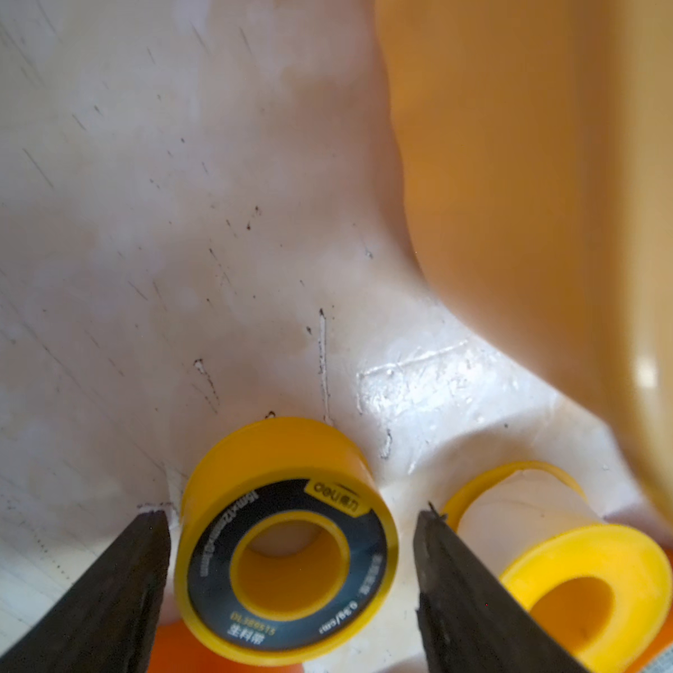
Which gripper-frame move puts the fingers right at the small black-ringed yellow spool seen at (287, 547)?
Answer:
1 mm to the right, 4 mm down, 0 mm forward
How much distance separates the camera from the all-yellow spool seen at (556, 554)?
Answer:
87 mm
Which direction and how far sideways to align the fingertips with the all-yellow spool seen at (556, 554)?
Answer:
63 mm to the right
